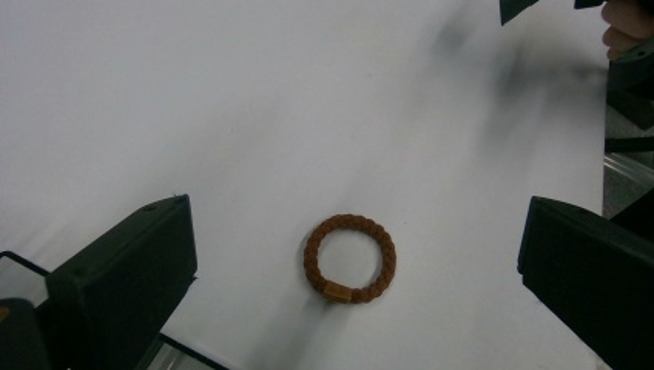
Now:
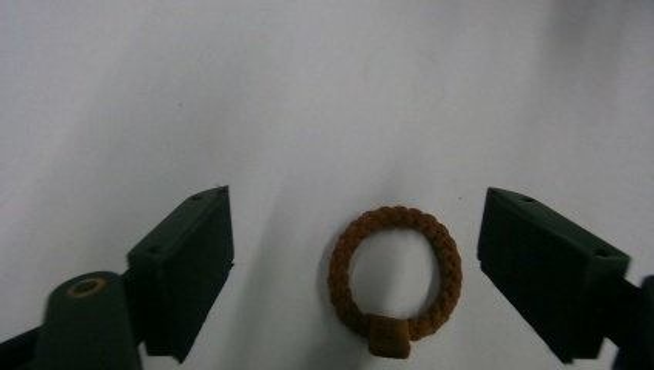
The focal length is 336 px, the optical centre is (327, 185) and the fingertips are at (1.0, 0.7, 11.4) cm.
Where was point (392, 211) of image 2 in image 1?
[351, 218]
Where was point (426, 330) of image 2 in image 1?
[363, 296]
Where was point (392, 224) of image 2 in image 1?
[349, 226]
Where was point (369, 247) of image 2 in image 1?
[333, 239]
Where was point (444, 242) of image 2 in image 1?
[386, 244]
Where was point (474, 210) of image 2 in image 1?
[414, 232]
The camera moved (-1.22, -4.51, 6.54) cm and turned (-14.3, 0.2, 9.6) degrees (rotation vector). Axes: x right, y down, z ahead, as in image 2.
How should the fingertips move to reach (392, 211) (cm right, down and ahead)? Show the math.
Match in image 1: (351, 218)
Lens distortion: small
Without the rotation = (351, 218) rotated by (14.3, -0.2, -9.6) degrees = (348, 130)
Shift in y = 130 − 211 = -81 px
Pixels from centre = 130 − 185 = -55 px
Depth = (focal length × move down − pixels from centre × move ahead) ÷ shift = (336 × (-4.51) − (-55) × 6.54) ÷ (-81) = (-1515.36 − (-359.7)) ÷ (-81) = -1155.66 ÷ (-81) = 14.3 cm
Right of the camera = (x − centre x) × depth ÷ focal length = (392 − 327) × 14.3 ÷ 336 = 2.8 cm
Down from the camera = (y − centre y) × depth ÷ focal length = (211 − 185) × 14.3 ÷ 336 = 1.1 cm
Offset = (right, down, depth) − fingertips = (2.8, 1.1, 14.3) − (1.0, 0.7, 11.4) = (1.8, 0.4, 2.9) cm
If I closed now, would that point be between the fingertips? no
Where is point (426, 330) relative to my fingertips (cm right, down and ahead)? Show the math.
Match in image 1: (363, 296)
Lens distortion: small
Without the rotation = (363, 296) rotated by (14.3, -0.2, -9.6) degrees = (371, 202)
Shift in y = 202 − 330 = -128 px
Pixels from centre = 202 − 185 = 17 px
Depth = (focal length × move down − pixels from centre × move ahead) ÷ shift = (336 × (-4.51) − 17 × 6.54) ÷ (-128) = (-1515.36 − 111.18) ÷ (-128) = -1626.54 ÷ (-128) = 12.7 cm
Right of the camera = (x − centre x) × depth ÷ focal length = (426 − 327) × 12.7 ÷ 336 = 3.7 cm
Down from the camera = (y − centre y) × depth ÷ focal length = (330 − 185) × 12.7 ÷ 336 = 5.5 cm
Offset = (right, down, depth) − fingertips = (3.7, 5.5, 12.7) − (1.0, 0.7, 11.4) = (2.7, 4.8, 1.3) cm
If I closed now, would that point be between the fingertips? no
